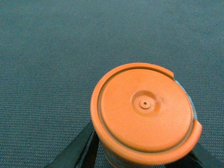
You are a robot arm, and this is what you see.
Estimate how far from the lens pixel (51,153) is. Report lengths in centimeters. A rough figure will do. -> 12 cm
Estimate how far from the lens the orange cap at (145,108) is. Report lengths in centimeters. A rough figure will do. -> 6 cm
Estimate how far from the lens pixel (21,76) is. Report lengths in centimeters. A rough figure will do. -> 17 cm
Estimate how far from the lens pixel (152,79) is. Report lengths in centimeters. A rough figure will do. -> 7 cm
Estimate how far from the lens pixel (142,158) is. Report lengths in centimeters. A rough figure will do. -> 5 cm
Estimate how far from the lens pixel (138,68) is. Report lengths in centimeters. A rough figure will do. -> 7 cm
